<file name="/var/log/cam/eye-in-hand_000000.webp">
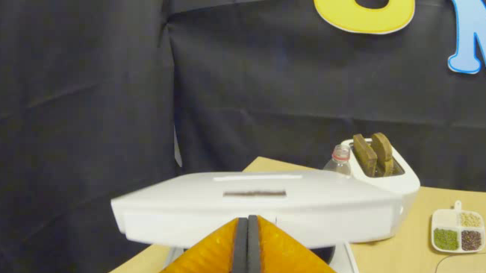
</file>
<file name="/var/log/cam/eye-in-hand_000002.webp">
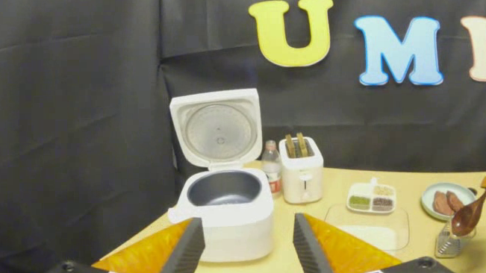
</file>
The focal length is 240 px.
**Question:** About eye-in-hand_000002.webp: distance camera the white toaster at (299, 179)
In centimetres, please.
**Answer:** It's roughly 74.0 cm from the lens.

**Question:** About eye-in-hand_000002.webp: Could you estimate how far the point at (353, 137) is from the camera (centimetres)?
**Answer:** Somewhere near 97.0 cm.

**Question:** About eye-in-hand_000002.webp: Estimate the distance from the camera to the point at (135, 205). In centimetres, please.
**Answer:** Roughly 110.7 cm from the viewpoint.

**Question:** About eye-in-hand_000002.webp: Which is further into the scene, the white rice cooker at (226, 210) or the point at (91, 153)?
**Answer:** The point at (91, 153), I'd say.

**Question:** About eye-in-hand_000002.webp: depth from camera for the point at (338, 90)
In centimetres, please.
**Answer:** The point at (338, 90) sits about 92.4 cm away.

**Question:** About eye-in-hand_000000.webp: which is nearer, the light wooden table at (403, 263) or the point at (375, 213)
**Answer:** The point at (375, 213) is closer.

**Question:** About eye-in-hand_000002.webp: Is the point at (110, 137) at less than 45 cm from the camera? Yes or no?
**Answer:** no

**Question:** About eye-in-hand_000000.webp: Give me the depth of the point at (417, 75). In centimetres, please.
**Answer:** 53.3 cm.

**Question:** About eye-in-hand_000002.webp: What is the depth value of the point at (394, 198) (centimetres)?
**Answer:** About 66.1 cm.

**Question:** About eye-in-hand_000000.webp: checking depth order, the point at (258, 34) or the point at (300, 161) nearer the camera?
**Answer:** The point at (258, 34) is in front.

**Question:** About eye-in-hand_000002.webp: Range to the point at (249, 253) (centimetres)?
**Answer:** Depth: 51.6 cm.

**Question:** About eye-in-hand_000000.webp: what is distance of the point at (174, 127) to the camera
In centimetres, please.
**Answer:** It's about 100.5 cm away.

